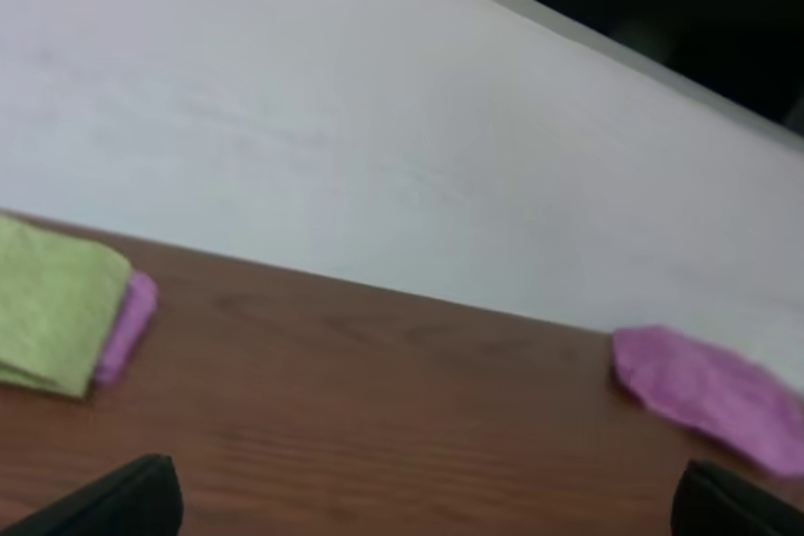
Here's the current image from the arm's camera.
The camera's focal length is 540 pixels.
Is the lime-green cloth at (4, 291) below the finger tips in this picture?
No.
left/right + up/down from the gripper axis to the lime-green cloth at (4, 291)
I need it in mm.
The gripper should go 265 millimeters left and 78 millimeters down.
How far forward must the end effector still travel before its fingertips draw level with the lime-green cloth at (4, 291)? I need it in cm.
Approx. 23.5 centimeters.
